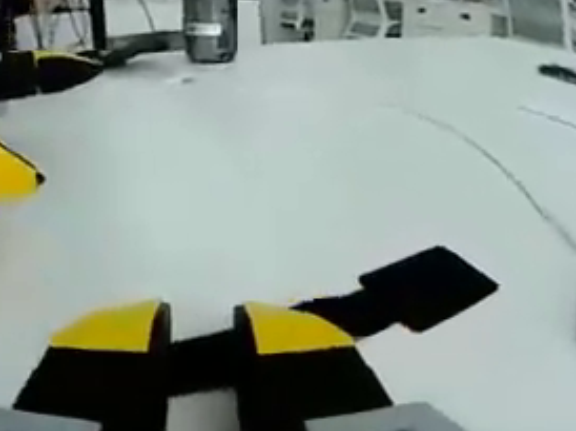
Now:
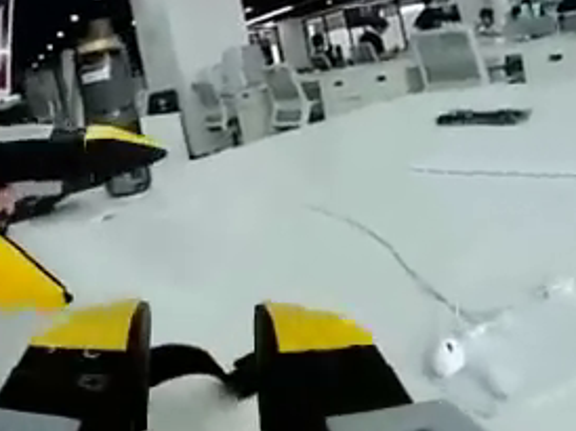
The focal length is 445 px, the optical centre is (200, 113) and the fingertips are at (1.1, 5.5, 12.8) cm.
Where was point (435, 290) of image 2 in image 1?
[573, 240]
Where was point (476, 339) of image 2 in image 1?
out of view
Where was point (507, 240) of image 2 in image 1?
out of view
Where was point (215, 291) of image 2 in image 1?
[305, 185]
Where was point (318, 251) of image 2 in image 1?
[426, 165]
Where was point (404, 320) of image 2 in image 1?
[542, 268]
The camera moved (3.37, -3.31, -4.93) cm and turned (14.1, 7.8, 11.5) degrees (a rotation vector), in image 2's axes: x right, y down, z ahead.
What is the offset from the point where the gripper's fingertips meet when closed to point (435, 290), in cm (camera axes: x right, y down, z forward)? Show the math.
In image 1: (573, 240)
Lens distortion: too large to triangulate
Estimated depth ≈ 19.7 cm
Right of the camera ≈ 12.4 cm
Down from the camera ≈ 9.3 cm
From the fingertips = (right, down, depth) - fingertips = (12.4, 9.3, 19.7) - (1.1, 5.5, 12.8) = (11.3, 3.8, 6.9) cm
Between the fingers? no
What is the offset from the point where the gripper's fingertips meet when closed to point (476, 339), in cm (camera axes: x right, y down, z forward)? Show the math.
In image 1: out of view, so can't triangulate
Estimated depth ≈ 14.6 cm
Right of the camera ≈ 11.9 cm
Down from the camera ≈ 9.8 cm
From the fingertips = (right, down, depth) - fingertips = (11.9, 9.8, 14.6) - (1.1, 5.5, 12.8) = (10.8, 4.3, 1.8) cm
Between the fingers? no
